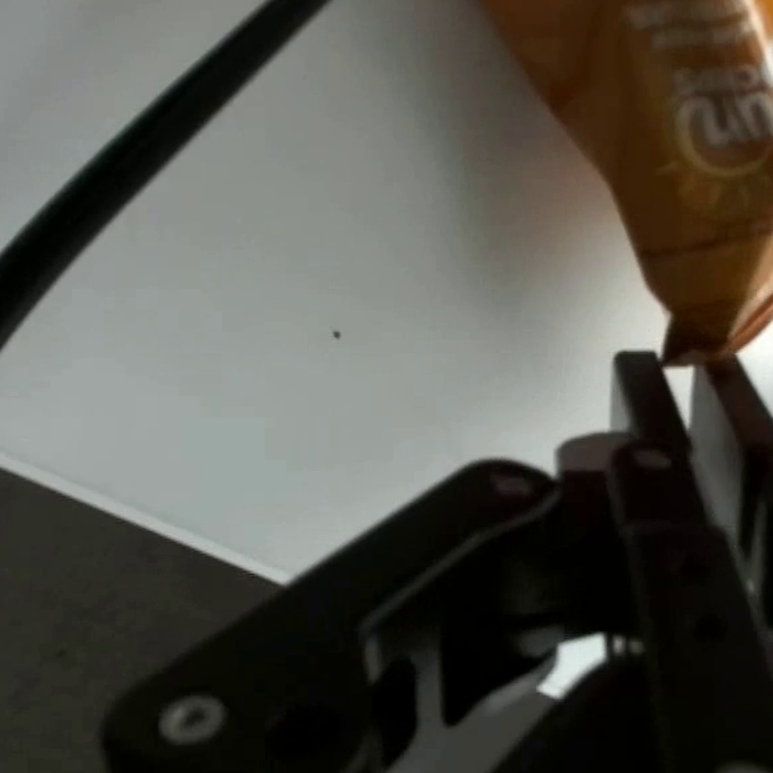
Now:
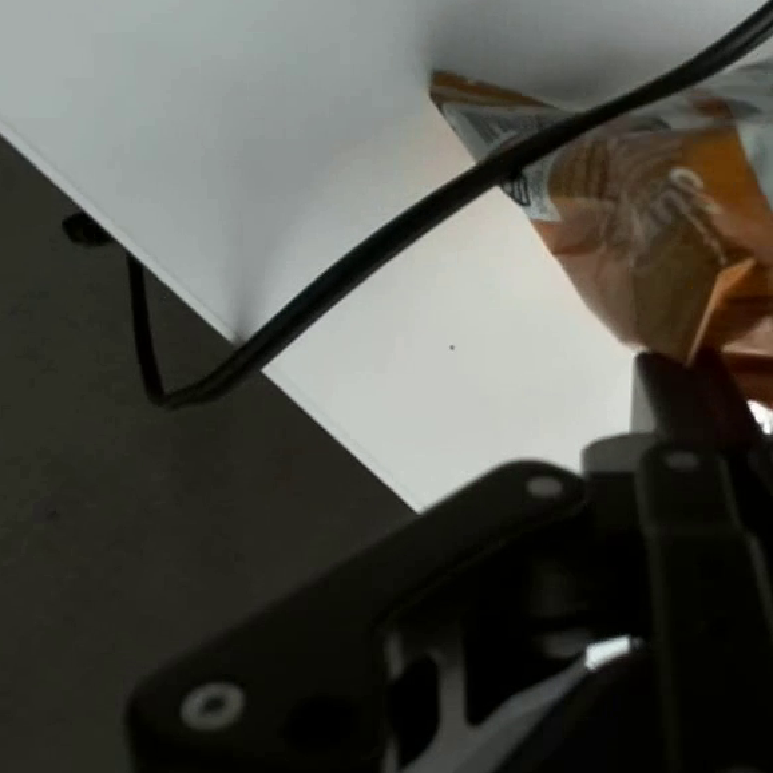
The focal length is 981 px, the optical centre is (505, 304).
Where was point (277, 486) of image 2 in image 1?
hidden
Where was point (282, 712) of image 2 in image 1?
on the gripper
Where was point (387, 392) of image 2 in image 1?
[252, 445]
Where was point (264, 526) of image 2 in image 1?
hidden
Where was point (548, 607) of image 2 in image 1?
on the gripper
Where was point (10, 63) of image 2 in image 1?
out of view
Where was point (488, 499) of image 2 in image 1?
on the gripper
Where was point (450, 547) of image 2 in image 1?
on the gripper
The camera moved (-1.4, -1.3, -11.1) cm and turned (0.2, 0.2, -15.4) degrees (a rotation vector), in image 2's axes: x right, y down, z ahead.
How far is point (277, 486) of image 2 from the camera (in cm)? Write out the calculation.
Same point in image 1: hidden, so can't triangulate
Estimated depth ≈ 108.0 cm
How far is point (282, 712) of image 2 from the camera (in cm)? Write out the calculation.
Same point in image 1: it moves with the camera, so can't triangulate
Estimated depth ≈ 8.5 cm
